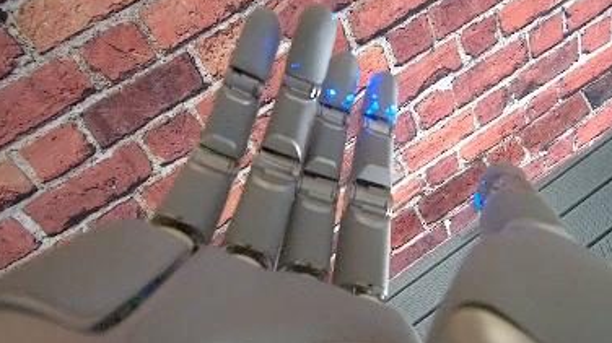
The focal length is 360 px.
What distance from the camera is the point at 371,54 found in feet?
2.103

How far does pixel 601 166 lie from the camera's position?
1.628m

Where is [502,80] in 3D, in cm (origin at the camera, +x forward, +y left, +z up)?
(73.0, -41.1, 17.5)

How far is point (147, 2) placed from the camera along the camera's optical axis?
543 mm

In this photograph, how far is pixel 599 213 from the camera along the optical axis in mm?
1448

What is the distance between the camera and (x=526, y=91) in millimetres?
755

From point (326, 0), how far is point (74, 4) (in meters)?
0.355

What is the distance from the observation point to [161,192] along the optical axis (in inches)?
24.78

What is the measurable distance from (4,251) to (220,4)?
48.1cm

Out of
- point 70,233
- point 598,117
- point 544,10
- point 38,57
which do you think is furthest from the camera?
point 598,117

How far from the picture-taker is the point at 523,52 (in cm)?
72.0

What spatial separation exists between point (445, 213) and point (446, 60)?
11.98 inches

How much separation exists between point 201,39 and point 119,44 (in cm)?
11.1

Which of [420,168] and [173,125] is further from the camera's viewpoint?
[420,168]

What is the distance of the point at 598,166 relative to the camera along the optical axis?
163.8 cm

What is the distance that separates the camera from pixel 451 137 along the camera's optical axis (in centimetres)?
74.3

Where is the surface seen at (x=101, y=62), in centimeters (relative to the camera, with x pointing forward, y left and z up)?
(55.3, 28.9, 14.3)

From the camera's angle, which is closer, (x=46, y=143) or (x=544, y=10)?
(x=46, y=143)

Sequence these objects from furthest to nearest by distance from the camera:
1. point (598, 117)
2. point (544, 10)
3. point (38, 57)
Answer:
point (598, 117) > point (544, 10) > point (38, 57)

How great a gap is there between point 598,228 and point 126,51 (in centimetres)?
174.5

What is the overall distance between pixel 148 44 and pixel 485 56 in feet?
1.984

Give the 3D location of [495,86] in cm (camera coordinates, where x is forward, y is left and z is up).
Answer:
(73.0, -39.8, 16.3)

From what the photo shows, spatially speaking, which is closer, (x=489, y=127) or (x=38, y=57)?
(x=38, y=57)
